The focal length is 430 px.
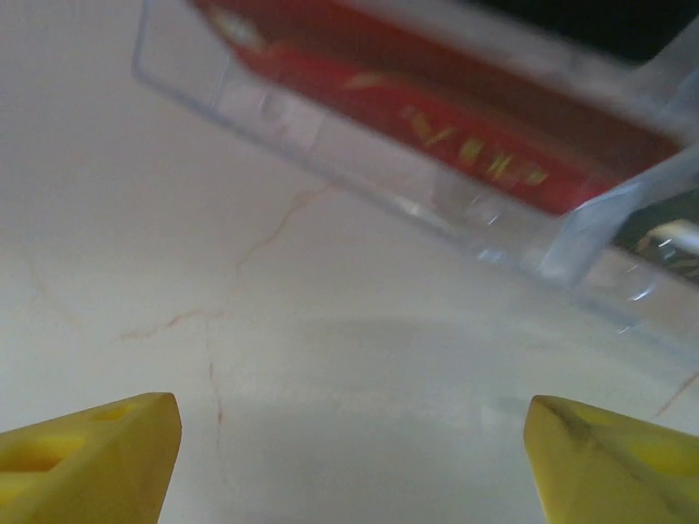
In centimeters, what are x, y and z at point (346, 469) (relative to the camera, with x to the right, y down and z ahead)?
(0.0, 6.2, 12.8)

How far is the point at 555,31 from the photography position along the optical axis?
9.3cm

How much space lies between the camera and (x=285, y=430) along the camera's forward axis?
13.2 centimetres

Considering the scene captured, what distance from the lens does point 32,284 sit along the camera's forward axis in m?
0.153

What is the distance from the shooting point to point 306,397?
128mm

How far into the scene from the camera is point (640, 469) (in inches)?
2.46

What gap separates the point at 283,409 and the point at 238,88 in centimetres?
9.4

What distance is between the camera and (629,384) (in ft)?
0.330

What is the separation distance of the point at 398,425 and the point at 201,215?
8.3cm

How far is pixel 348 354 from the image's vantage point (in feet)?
0.397

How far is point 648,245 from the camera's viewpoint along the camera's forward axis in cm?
9.4

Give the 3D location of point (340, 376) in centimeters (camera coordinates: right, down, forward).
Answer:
(-0.2, 3.3, 12.3)

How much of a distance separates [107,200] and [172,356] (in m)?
0.055

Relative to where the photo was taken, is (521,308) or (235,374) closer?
(521,308)

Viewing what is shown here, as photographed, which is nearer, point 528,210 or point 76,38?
point 528,210

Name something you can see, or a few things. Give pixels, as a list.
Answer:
- red credit cards (436, 121)
- clear rack (613, 218)

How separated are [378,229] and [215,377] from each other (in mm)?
71

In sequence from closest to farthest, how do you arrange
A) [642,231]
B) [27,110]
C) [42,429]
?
[42,429], [642,231], [27,110]
